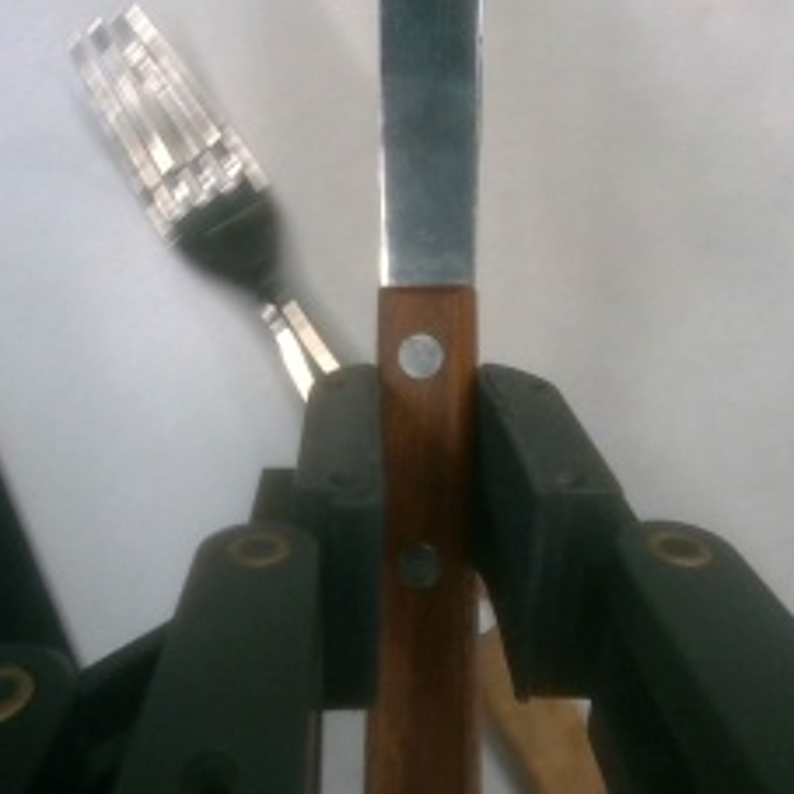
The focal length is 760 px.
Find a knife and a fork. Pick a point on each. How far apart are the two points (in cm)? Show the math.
Knife: pixel (424, 715), depth: about 8.4 cm
Fork: pixel (187, 159), depth: about 17.1 cm
Gap across the image: about 9.8 cm
Depth gap = 17.1 - 8.4 = 8.7 cm
Straight-line distance = sqrt(gap across the image^2 + depth gap^2) = sqrt(9.8^2 + 8.7^2) = 13.1 cm
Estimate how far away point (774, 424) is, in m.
0.156
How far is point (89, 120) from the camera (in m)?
0.175
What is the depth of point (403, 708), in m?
0.084
